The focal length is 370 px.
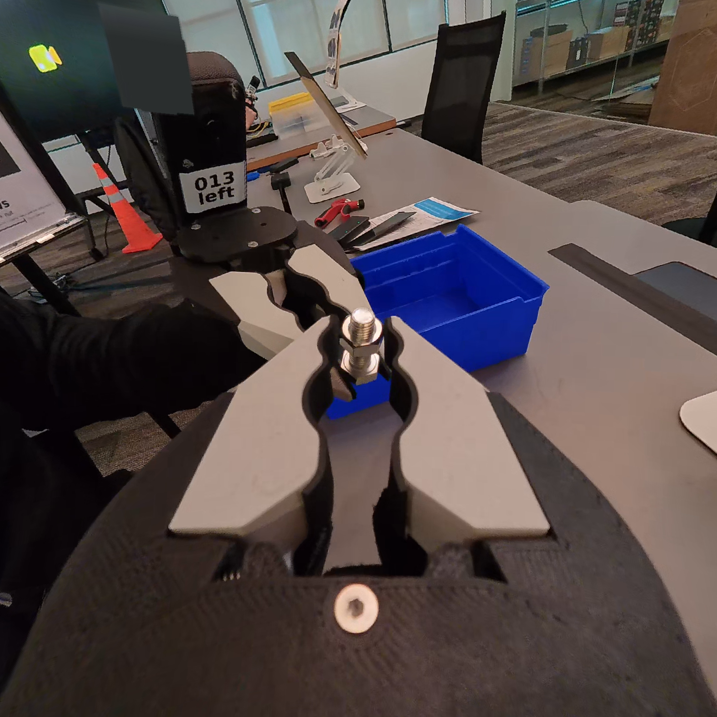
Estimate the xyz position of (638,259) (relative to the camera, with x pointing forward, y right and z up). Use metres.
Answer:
(0.562, 0.434, 0.152)

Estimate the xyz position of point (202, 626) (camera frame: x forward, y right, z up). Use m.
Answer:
(0.048, -0.020, -0.035)

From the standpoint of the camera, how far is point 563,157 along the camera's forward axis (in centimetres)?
276.2

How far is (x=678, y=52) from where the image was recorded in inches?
97.43

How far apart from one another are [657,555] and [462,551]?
0.33 metres

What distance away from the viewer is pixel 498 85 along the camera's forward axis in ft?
14.88

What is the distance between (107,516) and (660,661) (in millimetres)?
87

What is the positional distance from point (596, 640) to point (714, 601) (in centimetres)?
33.4

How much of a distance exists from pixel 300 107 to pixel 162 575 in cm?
227.5

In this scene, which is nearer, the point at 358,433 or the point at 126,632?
the point at 126,632

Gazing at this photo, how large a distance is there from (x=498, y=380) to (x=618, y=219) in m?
0.47

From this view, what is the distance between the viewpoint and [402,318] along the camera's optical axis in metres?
0.58

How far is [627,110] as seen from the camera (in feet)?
10.02

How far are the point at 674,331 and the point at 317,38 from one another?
206.51 inches

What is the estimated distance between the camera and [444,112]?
1530 millimetres

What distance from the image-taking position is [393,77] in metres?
4.45

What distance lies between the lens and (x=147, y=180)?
186.0 cm

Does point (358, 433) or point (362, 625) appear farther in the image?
point (358, 433)

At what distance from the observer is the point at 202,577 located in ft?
0.18

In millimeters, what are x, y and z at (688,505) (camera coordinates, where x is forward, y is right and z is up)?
(304, 275, -123)
